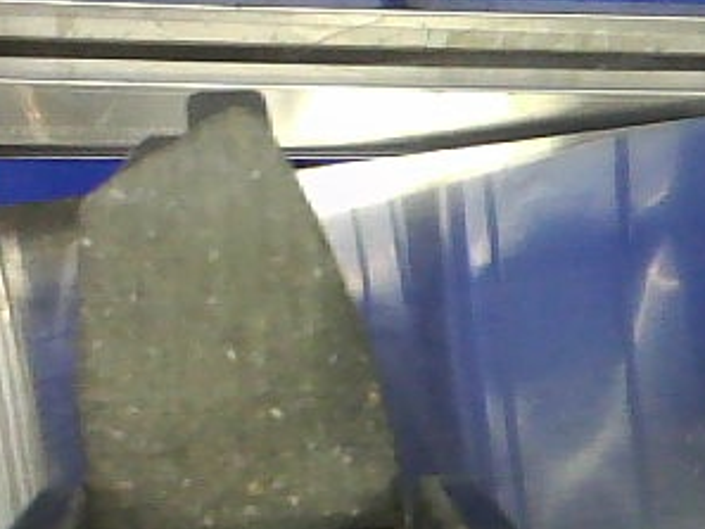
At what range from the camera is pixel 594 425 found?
19.97 inches

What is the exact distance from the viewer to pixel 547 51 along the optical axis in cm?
73.3

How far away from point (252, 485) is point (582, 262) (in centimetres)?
50.5

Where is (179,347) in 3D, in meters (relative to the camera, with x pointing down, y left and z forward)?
(0.008, 0.018, 0.118)

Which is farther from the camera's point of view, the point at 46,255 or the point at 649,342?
the point at 46,255

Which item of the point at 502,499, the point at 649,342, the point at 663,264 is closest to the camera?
the point at 502,499

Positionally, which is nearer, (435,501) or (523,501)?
(435,501)

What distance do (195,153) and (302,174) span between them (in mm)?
543

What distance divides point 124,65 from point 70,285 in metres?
0.136

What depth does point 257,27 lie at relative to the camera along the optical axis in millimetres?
677

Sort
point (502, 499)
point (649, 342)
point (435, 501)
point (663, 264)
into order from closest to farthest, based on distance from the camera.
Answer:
point (435, 501) → point (502, 499) → point (649, 342) → point (663, 264)

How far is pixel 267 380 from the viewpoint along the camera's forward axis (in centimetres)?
11.7

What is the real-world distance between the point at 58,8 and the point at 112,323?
557 mm

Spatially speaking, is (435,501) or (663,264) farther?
(663,264)

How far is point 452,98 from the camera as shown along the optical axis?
69.2 centimetres

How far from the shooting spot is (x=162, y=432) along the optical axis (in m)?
0.115

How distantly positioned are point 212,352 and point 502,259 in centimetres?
49.4

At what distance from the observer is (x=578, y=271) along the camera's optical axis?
59.7cm

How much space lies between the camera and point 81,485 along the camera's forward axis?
11.2 centimetres

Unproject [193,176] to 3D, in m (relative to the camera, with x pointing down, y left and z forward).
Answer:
(-0.010, 0.017, 0.127)

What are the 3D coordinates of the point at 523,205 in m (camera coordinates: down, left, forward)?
(-0.032, -0.092, 0.646)

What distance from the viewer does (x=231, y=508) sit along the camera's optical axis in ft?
0.373

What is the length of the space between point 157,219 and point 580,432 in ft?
1.322
